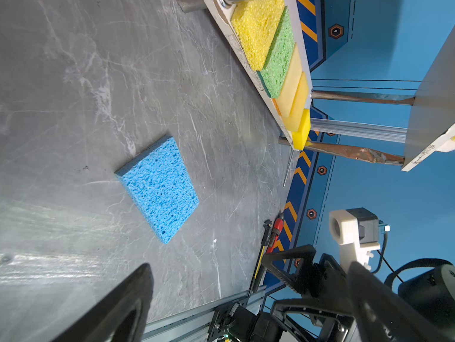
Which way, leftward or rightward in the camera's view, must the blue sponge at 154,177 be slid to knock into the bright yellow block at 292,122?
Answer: rightward
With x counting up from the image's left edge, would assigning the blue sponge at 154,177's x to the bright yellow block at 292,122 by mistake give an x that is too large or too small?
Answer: too small
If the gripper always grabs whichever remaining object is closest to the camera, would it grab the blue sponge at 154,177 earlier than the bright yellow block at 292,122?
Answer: yes
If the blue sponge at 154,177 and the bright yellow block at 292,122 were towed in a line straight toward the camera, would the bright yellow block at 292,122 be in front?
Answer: no
